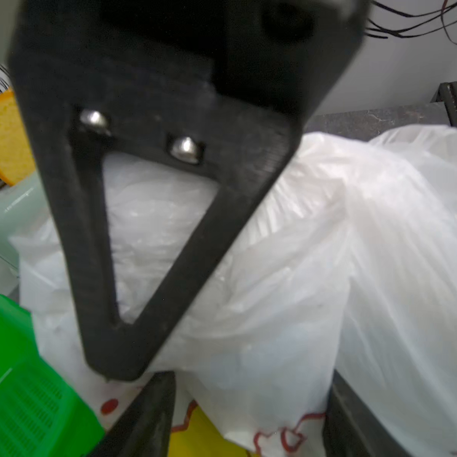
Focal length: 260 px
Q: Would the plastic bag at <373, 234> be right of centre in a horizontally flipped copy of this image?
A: no
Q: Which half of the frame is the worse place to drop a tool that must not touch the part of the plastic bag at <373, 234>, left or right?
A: right
